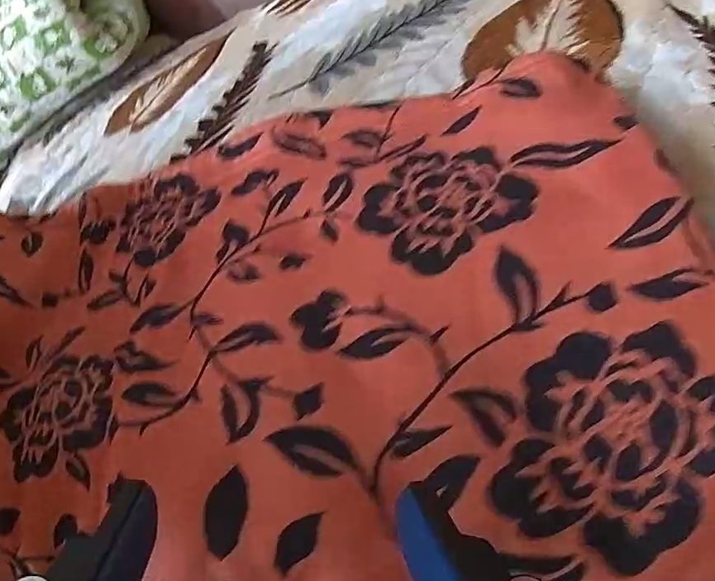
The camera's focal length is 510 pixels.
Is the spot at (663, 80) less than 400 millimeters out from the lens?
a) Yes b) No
a) Yes
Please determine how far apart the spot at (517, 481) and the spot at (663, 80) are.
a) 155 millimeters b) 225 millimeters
b) 225 millimeters
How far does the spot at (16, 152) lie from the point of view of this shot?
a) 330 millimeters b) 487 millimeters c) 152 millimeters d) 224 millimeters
b) 487 millimeters
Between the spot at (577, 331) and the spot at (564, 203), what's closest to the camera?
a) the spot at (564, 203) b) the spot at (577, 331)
b) the spot at (577, 331)
